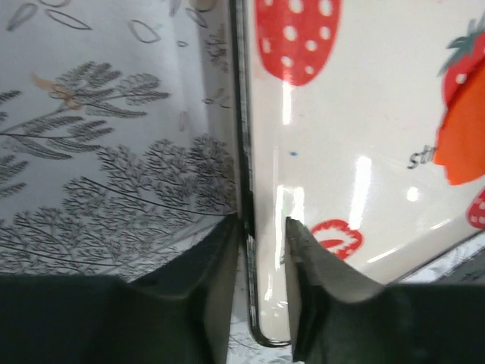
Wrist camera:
Q1. Would the hand remain short of the printed strawberry at (296,23) following a 6 centimeters forward move along its axis?
A1. No.

Q2. which way to nudge the arm for the printed strawberry at (296,23), left or right
A2. Right.

